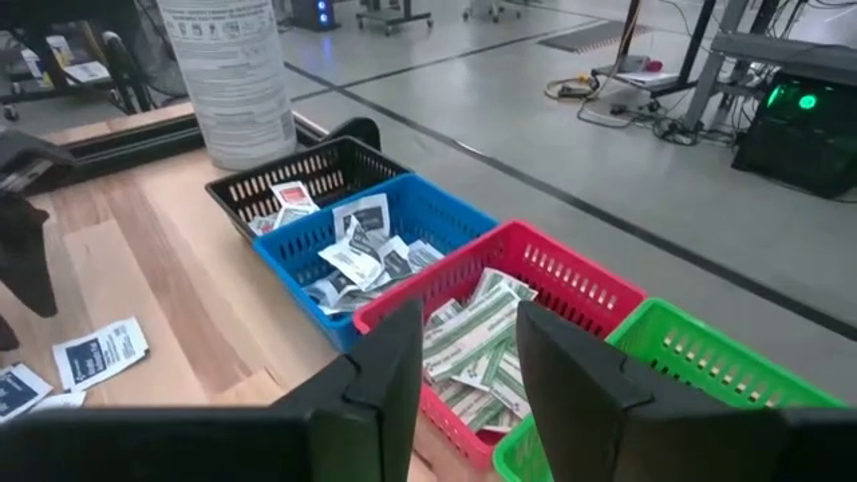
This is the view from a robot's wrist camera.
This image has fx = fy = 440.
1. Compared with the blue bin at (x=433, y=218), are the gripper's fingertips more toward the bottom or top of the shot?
bottom
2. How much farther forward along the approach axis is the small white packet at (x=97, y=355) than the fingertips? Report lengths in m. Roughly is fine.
approximately 0.16 metres
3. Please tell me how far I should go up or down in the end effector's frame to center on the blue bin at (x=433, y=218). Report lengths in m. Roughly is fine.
down by 0.06 metres
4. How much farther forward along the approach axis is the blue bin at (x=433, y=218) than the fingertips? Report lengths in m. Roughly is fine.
approximately 0.27 metres
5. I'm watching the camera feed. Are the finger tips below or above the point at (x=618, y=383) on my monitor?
above
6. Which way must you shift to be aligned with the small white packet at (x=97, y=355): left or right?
left
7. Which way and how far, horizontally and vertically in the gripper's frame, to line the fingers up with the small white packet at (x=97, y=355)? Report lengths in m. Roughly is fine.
left by 0.24 metres, then down by 0.13 metres
